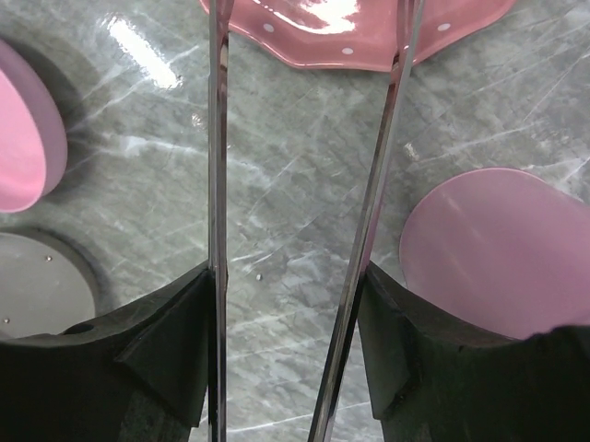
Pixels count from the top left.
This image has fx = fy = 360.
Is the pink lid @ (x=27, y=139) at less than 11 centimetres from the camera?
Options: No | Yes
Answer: No
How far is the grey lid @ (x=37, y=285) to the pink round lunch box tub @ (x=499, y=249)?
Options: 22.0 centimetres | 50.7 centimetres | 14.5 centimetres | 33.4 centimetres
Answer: 33.4 centimetres
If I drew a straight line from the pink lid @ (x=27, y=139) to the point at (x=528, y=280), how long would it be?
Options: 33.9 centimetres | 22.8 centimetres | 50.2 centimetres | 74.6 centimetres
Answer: 33.9 centimetres
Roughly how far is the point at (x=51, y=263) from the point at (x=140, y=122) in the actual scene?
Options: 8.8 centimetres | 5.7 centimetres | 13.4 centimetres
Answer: 13.4 centimetres
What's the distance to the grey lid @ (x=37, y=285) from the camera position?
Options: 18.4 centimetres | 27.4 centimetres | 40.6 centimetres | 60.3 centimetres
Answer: 27.4 centimetres
